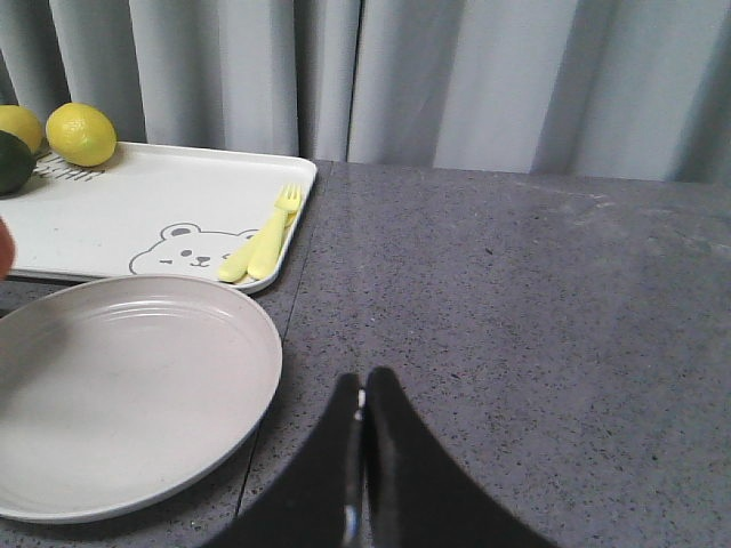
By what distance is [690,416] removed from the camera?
37.1cm

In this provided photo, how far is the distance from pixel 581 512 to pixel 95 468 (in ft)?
0.881

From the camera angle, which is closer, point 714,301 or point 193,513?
point 193,513

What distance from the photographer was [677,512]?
311 millimetres

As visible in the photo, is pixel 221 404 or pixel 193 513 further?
pixel 221 404

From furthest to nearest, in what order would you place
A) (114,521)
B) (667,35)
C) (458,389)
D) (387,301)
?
(667,35) → (387,301) → (458,389) → (114,521)

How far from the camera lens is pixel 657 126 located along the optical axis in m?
0.673

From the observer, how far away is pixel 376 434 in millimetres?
88

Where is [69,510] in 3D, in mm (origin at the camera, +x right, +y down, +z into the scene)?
(-149, 127, 288)

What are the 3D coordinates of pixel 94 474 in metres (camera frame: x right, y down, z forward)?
(-0.147, 0.117, 0.312)

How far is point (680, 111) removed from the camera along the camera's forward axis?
656mm

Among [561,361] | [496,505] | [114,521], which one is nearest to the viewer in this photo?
[496,505]

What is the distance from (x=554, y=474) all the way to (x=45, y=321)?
35.0cm

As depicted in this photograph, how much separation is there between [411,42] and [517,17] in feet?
0.383

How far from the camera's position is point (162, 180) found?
61.7 centimetres

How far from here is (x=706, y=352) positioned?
426 millimetres

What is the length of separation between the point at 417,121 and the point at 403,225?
192 mm

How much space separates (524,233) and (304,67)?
0.320 meters

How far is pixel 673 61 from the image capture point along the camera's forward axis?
0.633 metres

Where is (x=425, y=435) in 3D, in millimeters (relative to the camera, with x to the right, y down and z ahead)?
(10, 27, 86)

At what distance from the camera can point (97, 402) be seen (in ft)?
1.166

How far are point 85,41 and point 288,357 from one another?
19.71 inches

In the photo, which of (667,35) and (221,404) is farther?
(667,35)
